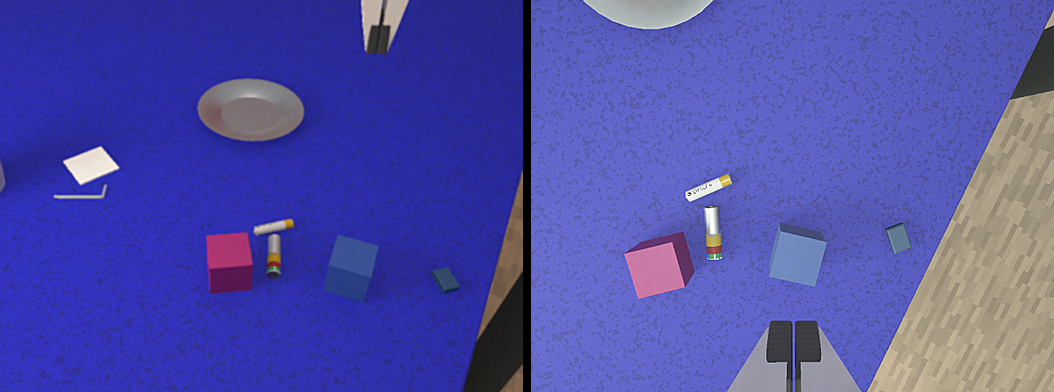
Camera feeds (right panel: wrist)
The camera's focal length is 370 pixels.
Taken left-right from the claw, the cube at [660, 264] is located 4.5 inches left.
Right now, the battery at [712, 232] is 9.4 inches from the gripper tips.
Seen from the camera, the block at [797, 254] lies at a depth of 12.7 inches.
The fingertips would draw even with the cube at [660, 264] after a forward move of 7.7 inches.
